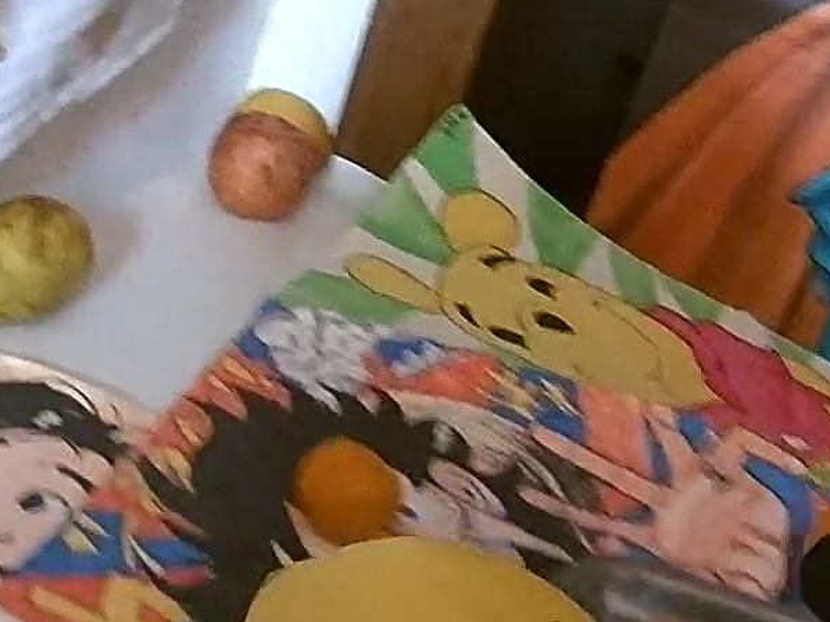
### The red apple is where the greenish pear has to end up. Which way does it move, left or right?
right

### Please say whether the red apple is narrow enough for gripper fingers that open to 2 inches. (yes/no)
no

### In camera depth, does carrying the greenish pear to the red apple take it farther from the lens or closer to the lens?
farther

